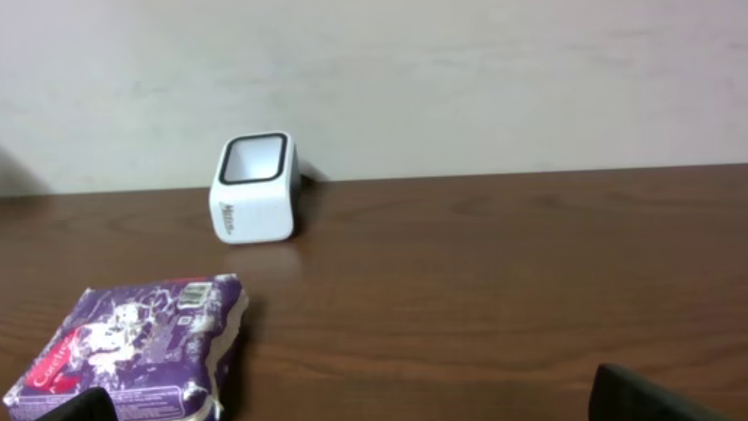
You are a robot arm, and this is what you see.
(1) Using clock directions with 12 straight ahead, is the white barcode scanner nearer 3 o'clock or 9 o'clock for someone behind the camera facing the same way?
Solution: 9 o'clock
(2) Reading the photo left to right like a line of English text, do you come to the white barcode scanner before or after the photo's centre?
Solution: before
(3) If a sensor reports each object's distance from the lens in meters, which reading would be lower, the white barcode scanner or the purple pack?
Solution: the purple pack
